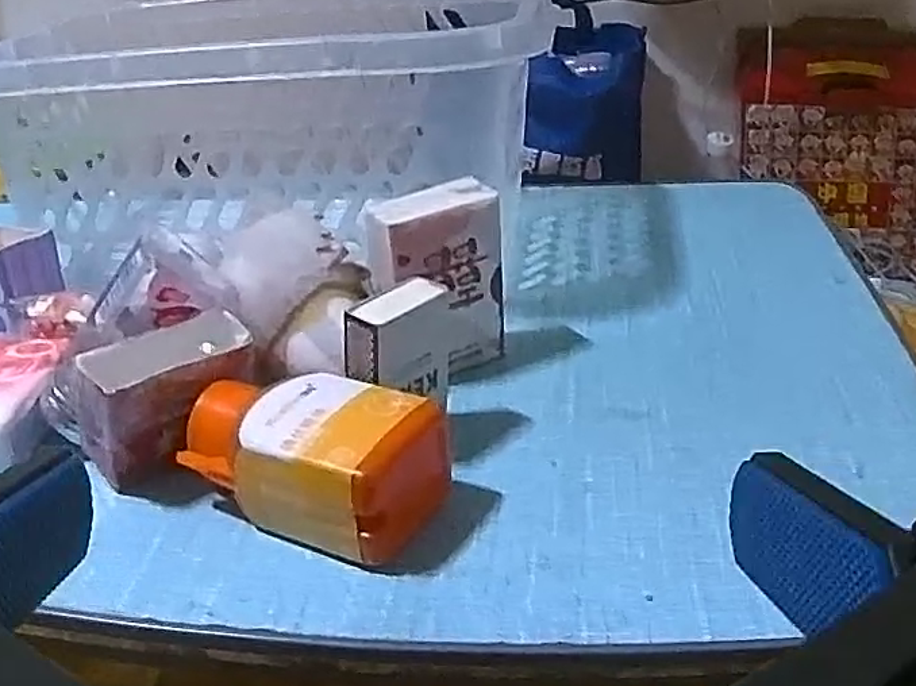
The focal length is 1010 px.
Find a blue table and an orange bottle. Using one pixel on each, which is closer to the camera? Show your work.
Blue table: pixel (641, 453), depth: about 32.6 cm
Orange bottle: pixel (338, 446), depth: about 27.6 cm
Comparison: 27.6 < 32.6
Answer: orange bottle
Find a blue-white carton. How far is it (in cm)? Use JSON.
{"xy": [0, 277], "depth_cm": 40.3}
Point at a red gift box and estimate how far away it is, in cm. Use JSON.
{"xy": [846, 116], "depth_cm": 108.3}
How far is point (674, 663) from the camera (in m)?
0.235
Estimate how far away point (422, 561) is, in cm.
28.1
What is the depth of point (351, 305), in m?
0.347
